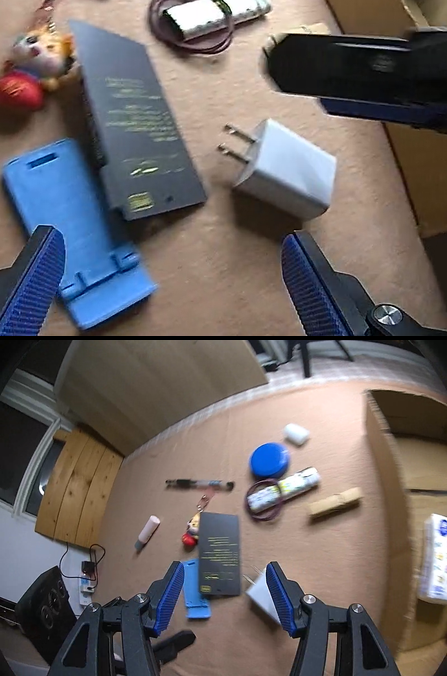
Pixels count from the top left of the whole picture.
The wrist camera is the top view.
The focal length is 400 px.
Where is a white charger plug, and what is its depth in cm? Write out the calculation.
Location: (285, 169)
Opposite edges: (261, 200), (292, 132)
Apparent size = √((292 − 261)² + (200 − 132)²) = 75 px
True size ≈ 3.8 cm
Distance = focal length × true size ÷ apparent size = 400 × 3.8 ÷ 75 = 20.3 cm
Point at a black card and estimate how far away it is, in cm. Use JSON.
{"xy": [136, 120], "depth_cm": 18.4}
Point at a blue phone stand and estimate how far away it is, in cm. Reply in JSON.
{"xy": [78, 229], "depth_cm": 15.9}
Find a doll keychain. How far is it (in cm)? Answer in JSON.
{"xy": [33, 69], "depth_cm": 17.3}
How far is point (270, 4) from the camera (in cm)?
26.1
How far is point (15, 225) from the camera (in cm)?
15.5
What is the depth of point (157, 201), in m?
0.17
